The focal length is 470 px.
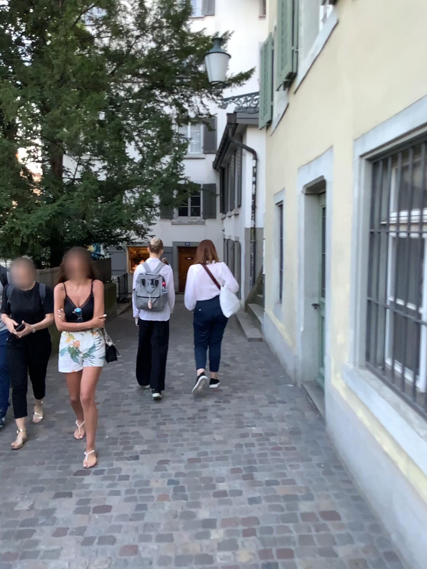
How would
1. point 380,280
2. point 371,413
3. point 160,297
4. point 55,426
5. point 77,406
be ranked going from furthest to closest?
point 160,297, point 55,426, point 77,406, point 380,280, point 371,413

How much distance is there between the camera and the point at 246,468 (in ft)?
10.6

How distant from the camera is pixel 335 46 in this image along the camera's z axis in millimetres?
3404

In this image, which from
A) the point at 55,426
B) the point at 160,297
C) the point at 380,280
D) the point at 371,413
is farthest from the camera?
the point at 160,297

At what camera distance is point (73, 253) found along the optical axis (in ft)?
11.9

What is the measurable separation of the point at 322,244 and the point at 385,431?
8.24ft

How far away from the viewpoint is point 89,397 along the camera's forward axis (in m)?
3.55

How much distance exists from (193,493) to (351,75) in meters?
2.84

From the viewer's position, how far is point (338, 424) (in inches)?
135

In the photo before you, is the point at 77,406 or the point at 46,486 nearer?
the point at 46,486

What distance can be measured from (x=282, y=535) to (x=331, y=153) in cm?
257

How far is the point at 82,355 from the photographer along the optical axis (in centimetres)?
354

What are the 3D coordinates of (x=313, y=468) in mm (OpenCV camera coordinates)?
(687, 1299, 3205)

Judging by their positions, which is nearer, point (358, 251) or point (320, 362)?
point (358, 251)

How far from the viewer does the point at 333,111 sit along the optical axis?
348cm

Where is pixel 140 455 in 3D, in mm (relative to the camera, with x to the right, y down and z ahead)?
(-545, 1334, 3539)

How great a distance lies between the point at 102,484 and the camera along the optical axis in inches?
123

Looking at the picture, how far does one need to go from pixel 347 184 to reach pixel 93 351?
2181 mm

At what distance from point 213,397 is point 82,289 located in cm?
203

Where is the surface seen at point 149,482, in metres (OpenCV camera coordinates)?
(-0.42, 1.35, 3.12)

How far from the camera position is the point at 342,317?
3.17m

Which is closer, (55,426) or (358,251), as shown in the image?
(358,251)

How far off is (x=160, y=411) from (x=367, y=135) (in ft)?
10.1
